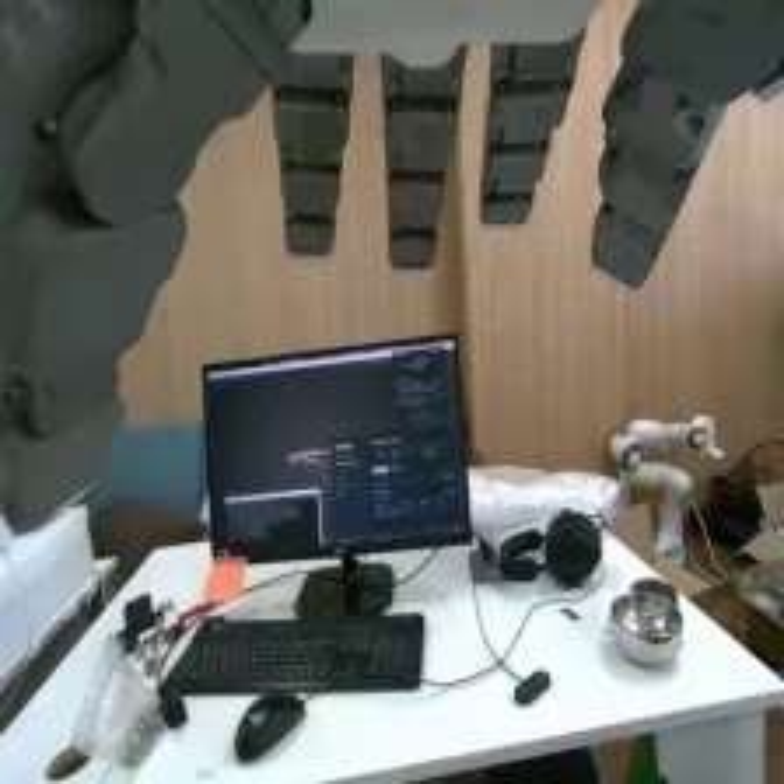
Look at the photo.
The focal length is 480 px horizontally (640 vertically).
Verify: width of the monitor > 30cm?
Yes.

